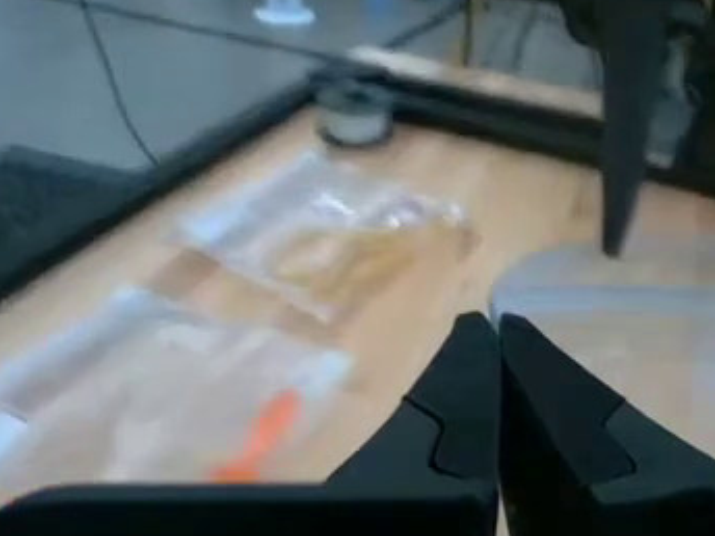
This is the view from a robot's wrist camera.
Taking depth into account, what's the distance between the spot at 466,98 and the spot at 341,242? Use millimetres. About 255mm.
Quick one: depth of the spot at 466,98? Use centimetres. Estimated at 63.6cm.
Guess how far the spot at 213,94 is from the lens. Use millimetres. 2679mm from the camera.
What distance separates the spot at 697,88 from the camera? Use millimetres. Around 503mm.
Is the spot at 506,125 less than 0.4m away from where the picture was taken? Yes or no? no
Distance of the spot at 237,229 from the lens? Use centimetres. I'd estimate 47.0cm.
